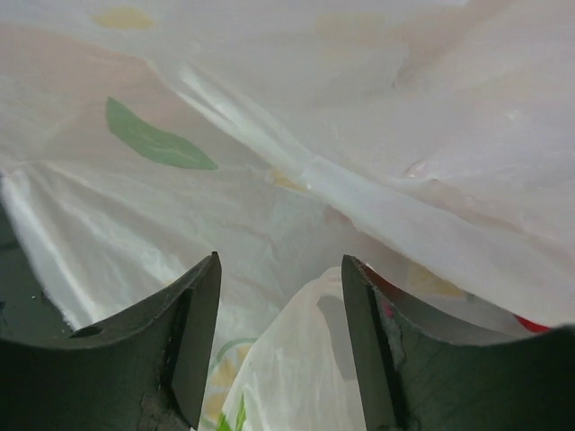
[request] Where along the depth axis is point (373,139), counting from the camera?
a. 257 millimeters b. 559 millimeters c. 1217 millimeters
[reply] a.
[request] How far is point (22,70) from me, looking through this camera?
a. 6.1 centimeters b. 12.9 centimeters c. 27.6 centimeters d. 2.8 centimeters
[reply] c.
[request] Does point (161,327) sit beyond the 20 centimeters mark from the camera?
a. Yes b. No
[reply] b.
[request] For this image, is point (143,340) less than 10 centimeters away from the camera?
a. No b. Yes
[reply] b.
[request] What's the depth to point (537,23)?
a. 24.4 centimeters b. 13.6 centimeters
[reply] a.
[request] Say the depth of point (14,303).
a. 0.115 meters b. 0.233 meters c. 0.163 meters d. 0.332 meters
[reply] d.
